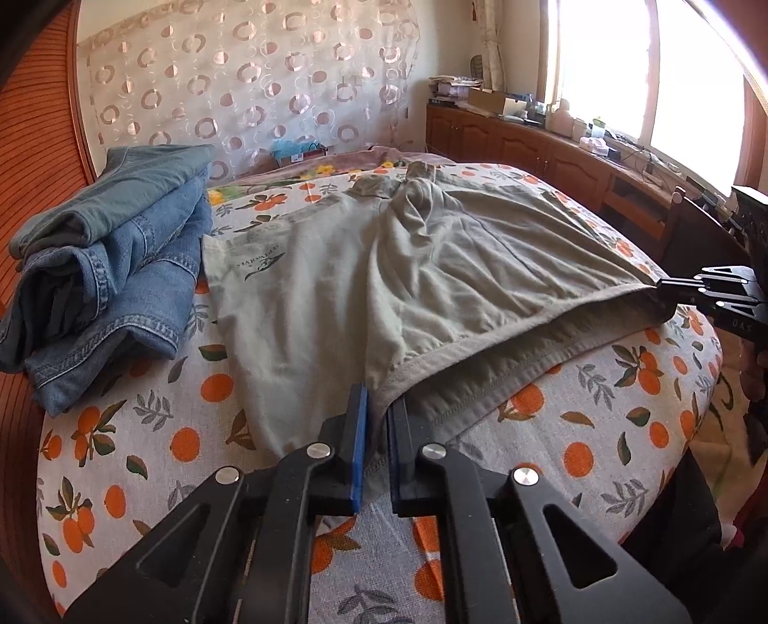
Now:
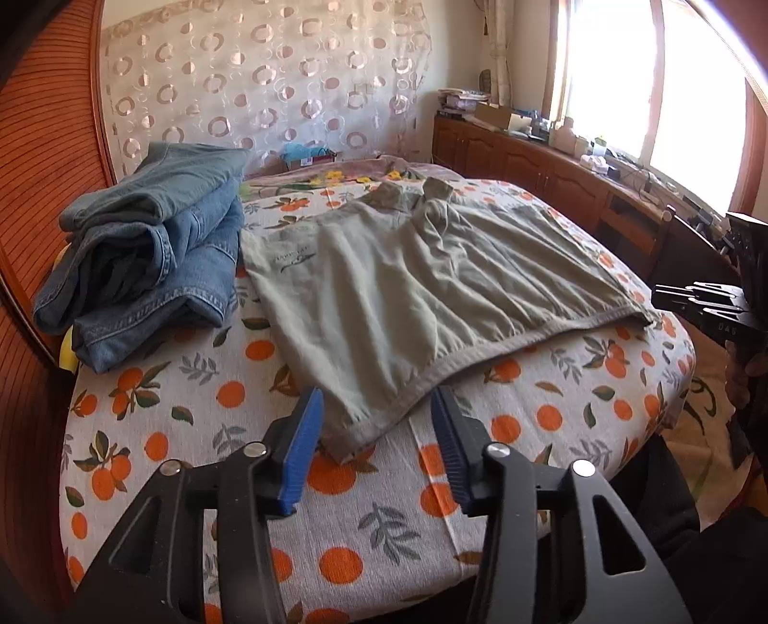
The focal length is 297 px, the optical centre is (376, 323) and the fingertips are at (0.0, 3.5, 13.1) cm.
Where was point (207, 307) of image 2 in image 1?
[153, 337]
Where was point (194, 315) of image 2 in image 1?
[142, 346]
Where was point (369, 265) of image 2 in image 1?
[344, 264]
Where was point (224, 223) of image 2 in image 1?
[184, 231]
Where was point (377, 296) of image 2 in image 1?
[351, 300]
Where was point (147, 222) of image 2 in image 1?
[76, 245]
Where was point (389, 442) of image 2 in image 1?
[375, 512]
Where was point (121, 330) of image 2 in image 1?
[68, 370]
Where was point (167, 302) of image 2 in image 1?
[108, 336]
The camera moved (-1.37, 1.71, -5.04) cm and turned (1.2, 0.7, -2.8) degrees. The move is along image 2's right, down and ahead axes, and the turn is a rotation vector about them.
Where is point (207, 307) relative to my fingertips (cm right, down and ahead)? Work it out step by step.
Match in image 1: (153, 337)
Lens distortion: too large to triangulate
Depth ≈ 19.1 cm
Right of the camera ≈ -12.3 cm
Down from the camera ≈ -1.2 cm
Offset = (right, down, depth) - fingertips = (-12.3, -1.2, 19.1) - (0.0, 3.5, 13.1) = (-12.3, -4.7, 6.0) cm
Is that point where the fingertips would close? no
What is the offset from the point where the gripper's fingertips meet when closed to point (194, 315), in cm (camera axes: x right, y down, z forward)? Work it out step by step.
Match in image 1: (142, 346)
Lens distortion: too large to triangulate
Depth ≈ 19.8 cm
Right of the camera ≈ -14.1 cm
Down from the camera ≈ -0.7 cm
Offset = (right, down, depth) - fingertips = (-14.1, -0.7, 19.8) - (0.0, 3.5, 13.1) = (-14.1, -4.2, 6.7) cm
Is that point where the fingertips would close? no
